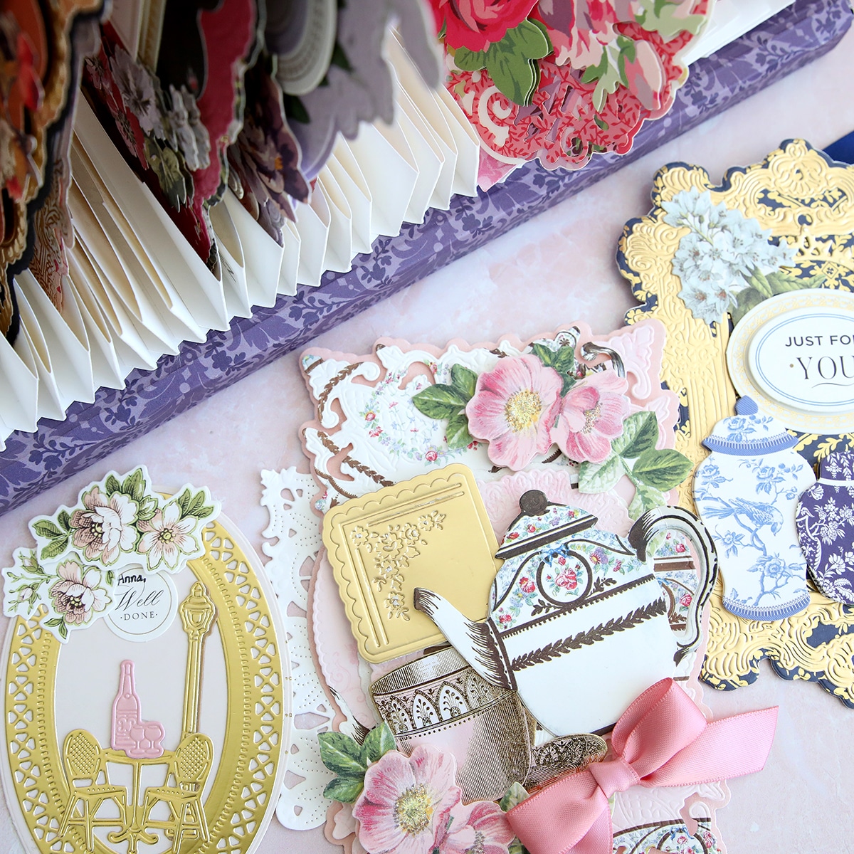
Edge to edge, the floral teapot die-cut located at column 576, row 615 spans 0.09 meters.
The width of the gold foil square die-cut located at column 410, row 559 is 0.06 meters.
